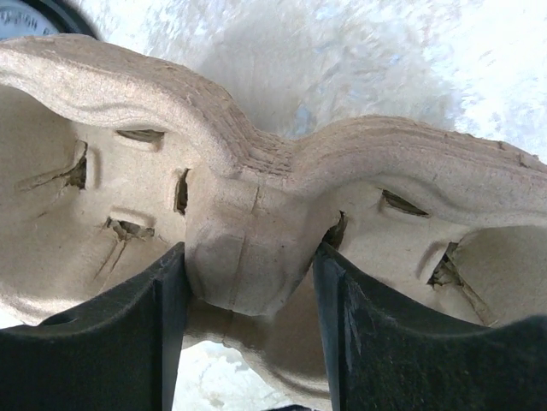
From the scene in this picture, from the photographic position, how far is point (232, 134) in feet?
0.349

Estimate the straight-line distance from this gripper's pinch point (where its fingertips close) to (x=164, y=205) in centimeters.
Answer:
4.4

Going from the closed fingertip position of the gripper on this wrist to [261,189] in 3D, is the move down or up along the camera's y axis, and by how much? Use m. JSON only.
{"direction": "up", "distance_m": 0.022}

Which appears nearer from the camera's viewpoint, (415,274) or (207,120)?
(207,120)

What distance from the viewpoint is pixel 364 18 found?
0.178 m

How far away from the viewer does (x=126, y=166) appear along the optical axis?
0.156m

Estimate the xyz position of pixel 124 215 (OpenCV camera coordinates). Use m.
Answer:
(-0.066, 0.004, 0.161)

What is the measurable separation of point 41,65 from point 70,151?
0.193 feet

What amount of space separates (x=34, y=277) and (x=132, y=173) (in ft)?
0.188

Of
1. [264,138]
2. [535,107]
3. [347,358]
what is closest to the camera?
[347,358]

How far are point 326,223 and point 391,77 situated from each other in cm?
9.9

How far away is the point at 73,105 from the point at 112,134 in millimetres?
49

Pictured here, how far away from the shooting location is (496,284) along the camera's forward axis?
0.134m

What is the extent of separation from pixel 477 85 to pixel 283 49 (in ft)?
0.314

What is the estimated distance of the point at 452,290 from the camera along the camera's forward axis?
0.149m

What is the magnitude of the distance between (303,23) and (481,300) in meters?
0.145

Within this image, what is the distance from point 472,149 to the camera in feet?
0.357

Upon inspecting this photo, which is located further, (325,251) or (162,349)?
(325,251)

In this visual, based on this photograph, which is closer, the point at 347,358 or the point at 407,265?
the point at 347,358

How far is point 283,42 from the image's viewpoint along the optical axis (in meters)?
0.188

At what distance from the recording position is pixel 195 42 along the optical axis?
19.4 centimetres

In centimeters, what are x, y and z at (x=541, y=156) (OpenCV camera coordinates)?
(13.5, -2.5, 19.2)

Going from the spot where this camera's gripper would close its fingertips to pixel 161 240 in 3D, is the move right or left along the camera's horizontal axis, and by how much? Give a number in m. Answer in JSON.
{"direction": "left", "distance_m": 0.042}

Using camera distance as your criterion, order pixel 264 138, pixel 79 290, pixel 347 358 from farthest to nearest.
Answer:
pixel 79 290 → pixel 264 138 → pixel 347 358

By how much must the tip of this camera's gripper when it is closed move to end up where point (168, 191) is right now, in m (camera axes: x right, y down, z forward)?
(-0.036, -0.024, 0.008)

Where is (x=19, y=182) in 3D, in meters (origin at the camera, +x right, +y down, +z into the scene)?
(-0.095, -0.008, 0.134)

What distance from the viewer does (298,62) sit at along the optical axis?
191mm
